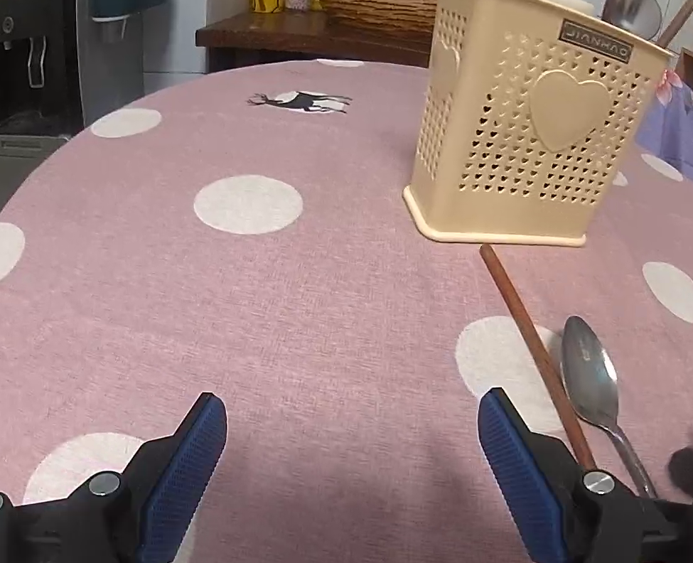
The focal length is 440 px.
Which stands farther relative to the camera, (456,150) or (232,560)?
(456,150)

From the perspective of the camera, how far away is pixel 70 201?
25.5 cm

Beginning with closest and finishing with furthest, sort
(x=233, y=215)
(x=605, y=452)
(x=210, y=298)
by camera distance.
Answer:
(x=605, y=452) < (x=210, y=298) < (x=233, y=215)

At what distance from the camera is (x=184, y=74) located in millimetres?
865

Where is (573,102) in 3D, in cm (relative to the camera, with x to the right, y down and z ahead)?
(12.5, -9.9, 20.3)

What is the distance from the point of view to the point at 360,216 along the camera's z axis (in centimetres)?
27.4

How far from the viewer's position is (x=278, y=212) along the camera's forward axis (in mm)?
268

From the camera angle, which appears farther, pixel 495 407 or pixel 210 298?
pixel 210 298

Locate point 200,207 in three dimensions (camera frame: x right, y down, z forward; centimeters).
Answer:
(-9.2, -4.7, 26.4)

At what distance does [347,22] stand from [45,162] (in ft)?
2.281

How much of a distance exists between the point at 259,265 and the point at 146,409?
100 millimetres

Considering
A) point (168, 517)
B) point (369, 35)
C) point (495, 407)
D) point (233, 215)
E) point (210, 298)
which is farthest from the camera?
point (369, 35)

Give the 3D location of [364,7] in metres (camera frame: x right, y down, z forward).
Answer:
(0.033, -0.531, 0.726)

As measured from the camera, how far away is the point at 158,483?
73 mm

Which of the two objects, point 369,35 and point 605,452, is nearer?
point 605,452

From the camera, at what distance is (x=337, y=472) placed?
5.89 inches

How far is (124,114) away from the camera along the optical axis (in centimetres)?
37.1

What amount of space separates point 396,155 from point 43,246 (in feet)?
0.899

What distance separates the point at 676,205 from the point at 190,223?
489 mm

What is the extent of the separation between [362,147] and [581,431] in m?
0.274

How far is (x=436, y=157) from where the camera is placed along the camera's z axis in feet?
0.800

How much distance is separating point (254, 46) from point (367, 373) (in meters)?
0.775

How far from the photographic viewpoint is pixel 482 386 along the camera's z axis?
0.186 meters
